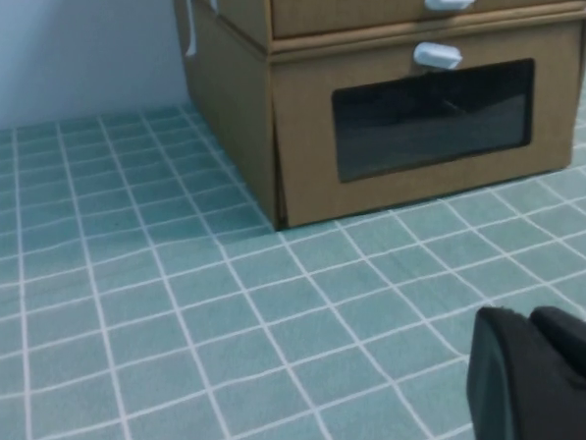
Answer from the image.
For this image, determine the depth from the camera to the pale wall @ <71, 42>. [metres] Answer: 0.594 m.
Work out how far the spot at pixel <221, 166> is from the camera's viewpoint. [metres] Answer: 0.527 m.
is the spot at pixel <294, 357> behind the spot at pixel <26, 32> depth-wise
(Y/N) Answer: N.
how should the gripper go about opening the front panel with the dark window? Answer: Grip the white handle above the window and pull gently, easing off if it resists.
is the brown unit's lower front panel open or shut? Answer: It looks shut.
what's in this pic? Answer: A brown cabinet-like unit with white handles and a dark front window stands on a green tiled surface near a pale wall, with a dark gripper part at the lower right.
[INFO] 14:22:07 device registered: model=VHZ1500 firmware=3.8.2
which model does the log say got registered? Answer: The log gives the model as VHZ1500.
